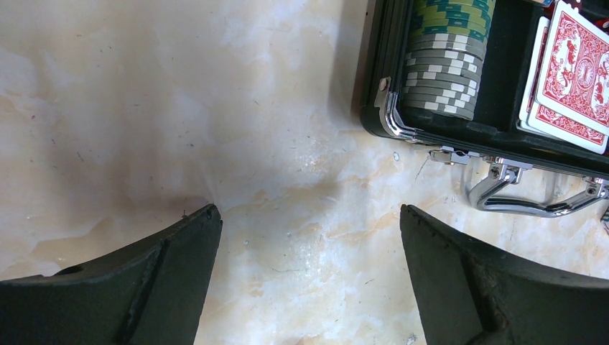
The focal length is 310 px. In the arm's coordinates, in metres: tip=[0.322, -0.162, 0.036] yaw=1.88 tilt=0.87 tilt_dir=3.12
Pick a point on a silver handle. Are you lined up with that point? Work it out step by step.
Silver handle: pixel (504, 176)
Where the gripper would land, going straight down: (295, 205)
Error right in the image ≈ 0.122 m
Error up in the image ≈ 0.014 m
Image right, in the arm's axes = (cos(yaw), sin(yaw)) = (cos(1.88), sin(1.88)) = (-0.304, 0.953)
Image up, in the arm's axes = (-sin(yaw), cos(yaw)) = (-0.953, -0.304)
Move = error right · image right + error up · image up = 0.122 · (-0.304, 0.953) + 0.014 · (-0.953, -0.304) = (-0.050, 0.112) m
New position = tip + move = (0.322, -0.162) + (-0.050, 0.112) = (0.272, -0.050) m
Length of the move = √((-0.050)² + 0.112²) = 0.123 m
Lined up (within 0.02 m)? 0.123 ≥ 0.02, so no
